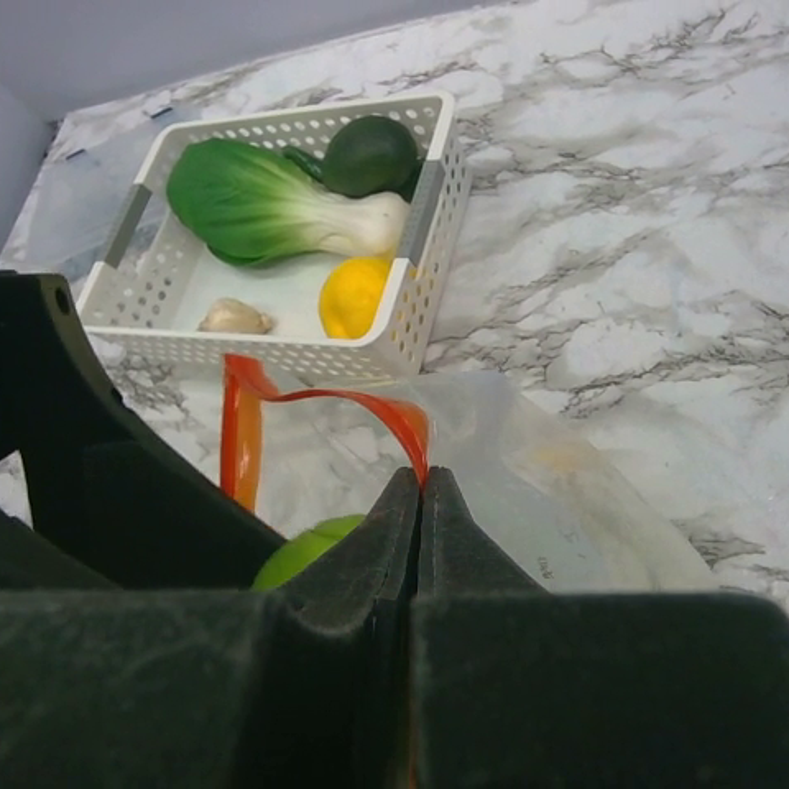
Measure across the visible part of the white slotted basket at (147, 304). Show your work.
Real size ≈ 29.6 cm
Opposite edges: (105, 254), (458, 232)
Apparent size = √((458 − 105)² + (254 − 232)²) = 354 px
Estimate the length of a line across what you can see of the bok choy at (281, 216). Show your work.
Real size ≈ 8.3 cm
Opposite edges: (266, 261), (298, 166)
Apparent size = √((298 − 266)² + (261 − 166)²) = 100 px
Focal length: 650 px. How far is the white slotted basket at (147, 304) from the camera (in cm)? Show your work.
Distance = focal length × real size ÷ apparent size = 650 × 29.6 ÷ 354 = 54.4 cm
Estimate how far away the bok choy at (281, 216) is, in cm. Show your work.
Distance = focal length × real size ÷ apparent size = 650 × 8.3 ÷ 100 = 54.0 cm
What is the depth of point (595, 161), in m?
0.49
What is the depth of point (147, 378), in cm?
58.0
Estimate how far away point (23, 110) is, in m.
0.84
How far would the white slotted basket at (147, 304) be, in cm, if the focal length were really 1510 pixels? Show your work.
Distance = focal length × real size ÷ apparent size = 1510 × 29.6 ÷ 354 = 126.3 cm
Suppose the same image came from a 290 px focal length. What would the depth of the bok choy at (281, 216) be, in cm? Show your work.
Distance = focal length × real size ÷ apparent size = 290 × 8.3 ÷ 100 = 24.1 cm
